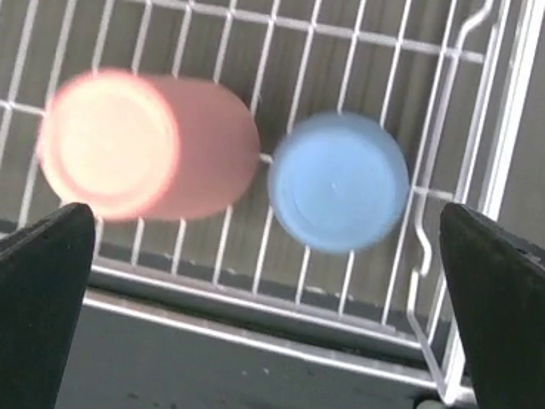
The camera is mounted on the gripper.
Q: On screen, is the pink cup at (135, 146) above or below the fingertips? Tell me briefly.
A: The pink cup at (135, 146) appears above the fingertips in the 2D image.
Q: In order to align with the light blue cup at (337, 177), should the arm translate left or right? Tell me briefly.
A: Right, that's it.
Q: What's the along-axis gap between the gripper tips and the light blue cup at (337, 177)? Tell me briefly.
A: 2.5 in or so.
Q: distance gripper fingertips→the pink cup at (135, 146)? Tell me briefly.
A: Around 3.9 in to the pink cup at (135, 146).
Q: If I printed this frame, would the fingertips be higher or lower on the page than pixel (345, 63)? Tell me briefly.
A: In the frame, the fingertips appear lower than pixel (345, 63).
